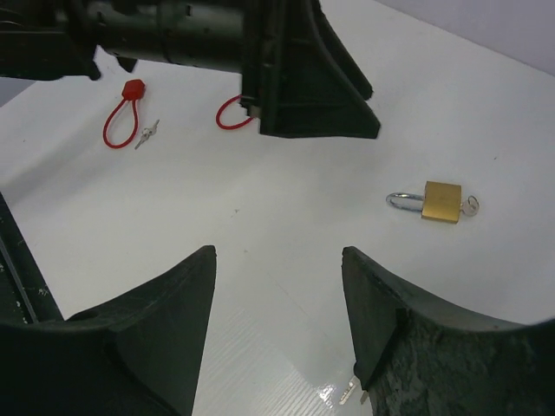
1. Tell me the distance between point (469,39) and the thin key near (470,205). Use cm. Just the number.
28.4
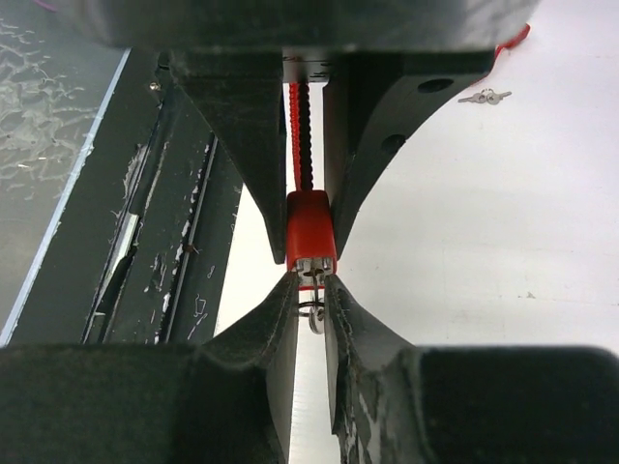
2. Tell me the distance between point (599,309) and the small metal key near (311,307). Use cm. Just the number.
30.1
